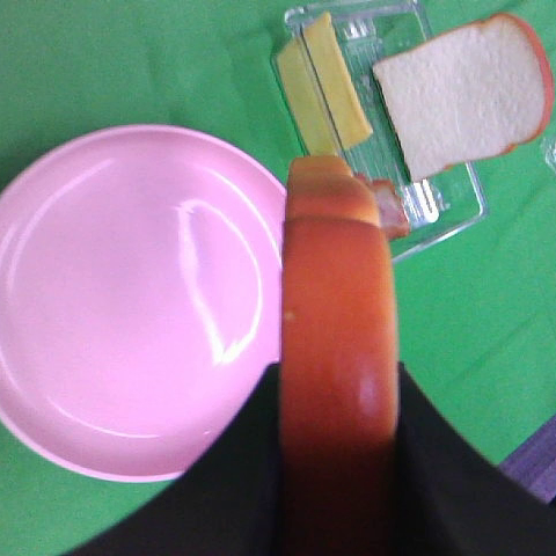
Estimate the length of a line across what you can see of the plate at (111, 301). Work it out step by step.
Actual span ≈ 19.4 cm
Edge pixels: (113, 479), (128, 126)
Apparent span = √((128 − 113)² + (479 − 126)²) = 353 px
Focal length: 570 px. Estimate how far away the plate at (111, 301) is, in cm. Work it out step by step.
Depth = focal length × actual span / apparent span = 570 × 19.4 / 353 = 31.3 cm
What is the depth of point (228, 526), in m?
0.06
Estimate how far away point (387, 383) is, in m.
0.09
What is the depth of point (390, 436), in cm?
8.5
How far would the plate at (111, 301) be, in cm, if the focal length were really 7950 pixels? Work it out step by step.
Depth = focal length × actual span / apparent span = 7950 × 19.4 / 353 = 436.9 cm
